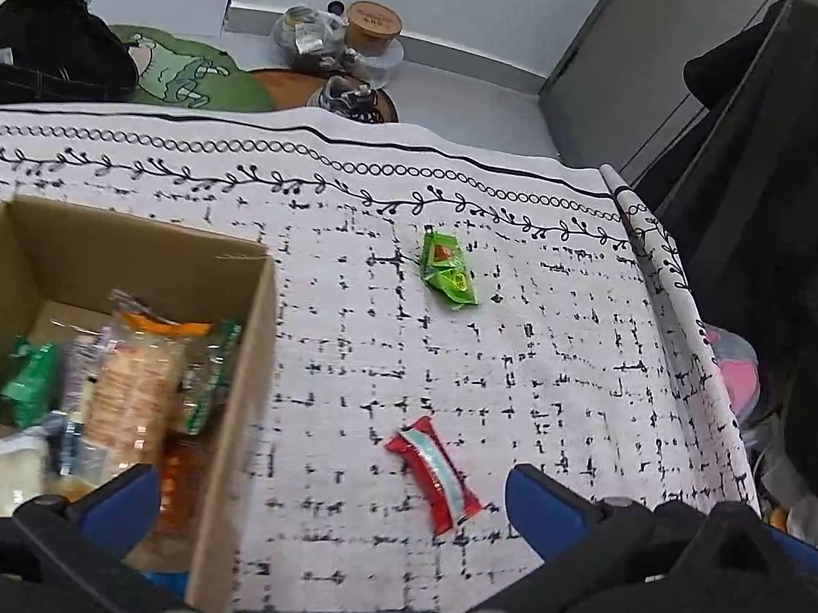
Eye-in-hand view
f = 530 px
Q: Is the width of the small green packet at column 445, row 270 above 0.07m? (Y/N)
A: N
Q: Between the white blanket at column 579, row 370 and the box at column 44, row 266, what's closest to the camera?
A: the box
Q: Could you tell me how far apart the small green packet at column 445, row 270 and the white blanket at column 579, row 370 really are in m? A rough figure will do.
A: about 0.12m
